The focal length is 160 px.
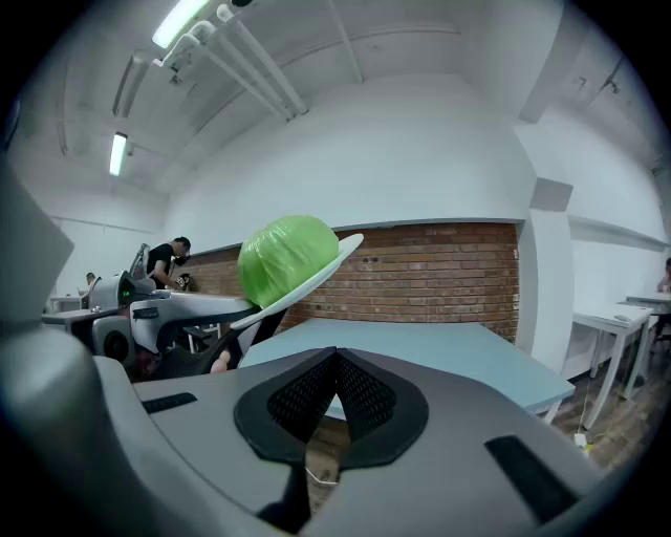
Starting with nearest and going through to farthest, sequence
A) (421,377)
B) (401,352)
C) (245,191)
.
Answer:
(421,377)
(401,352)
(245,191)

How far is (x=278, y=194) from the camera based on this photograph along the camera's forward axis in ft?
4.008

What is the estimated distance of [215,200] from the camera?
1.596 metres

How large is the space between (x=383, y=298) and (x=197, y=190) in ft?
9.805

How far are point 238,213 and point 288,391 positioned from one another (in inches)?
69.52

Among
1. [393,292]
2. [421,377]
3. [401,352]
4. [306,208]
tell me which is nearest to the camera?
[421,377]

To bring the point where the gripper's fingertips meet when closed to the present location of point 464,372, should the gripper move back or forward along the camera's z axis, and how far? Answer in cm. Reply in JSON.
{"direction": "forward", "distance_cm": 26.8}

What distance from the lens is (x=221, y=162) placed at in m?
1.640

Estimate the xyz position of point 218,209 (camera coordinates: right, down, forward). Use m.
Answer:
(-1.402, -0.702, 1.552)

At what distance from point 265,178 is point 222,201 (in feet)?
2.320

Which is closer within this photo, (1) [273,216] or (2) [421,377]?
(2) [421,377]

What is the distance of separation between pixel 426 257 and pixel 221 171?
2497 mm

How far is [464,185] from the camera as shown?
0.753 m

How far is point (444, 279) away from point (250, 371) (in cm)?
110.7

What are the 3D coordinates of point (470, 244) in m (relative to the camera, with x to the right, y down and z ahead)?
(0.860, -0.153, 0.844)

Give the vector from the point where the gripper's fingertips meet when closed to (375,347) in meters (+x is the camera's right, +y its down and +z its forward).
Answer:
(0.181, 0.304, 0.554)

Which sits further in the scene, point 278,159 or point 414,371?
point 278,159

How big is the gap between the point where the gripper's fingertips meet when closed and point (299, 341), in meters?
0.733

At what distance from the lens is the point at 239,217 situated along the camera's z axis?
1.389 m

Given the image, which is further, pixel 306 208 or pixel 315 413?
pixel 306 208

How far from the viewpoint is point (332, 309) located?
3.774 ft

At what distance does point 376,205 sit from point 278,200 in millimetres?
807

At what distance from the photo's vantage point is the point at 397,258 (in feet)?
3.318

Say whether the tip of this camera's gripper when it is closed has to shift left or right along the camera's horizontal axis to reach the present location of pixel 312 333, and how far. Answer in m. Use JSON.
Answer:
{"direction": "left", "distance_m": 0.132}

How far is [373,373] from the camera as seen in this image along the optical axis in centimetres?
7.1

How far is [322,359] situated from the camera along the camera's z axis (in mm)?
89

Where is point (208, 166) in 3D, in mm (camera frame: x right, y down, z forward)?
(-2007, -1592, 1796)
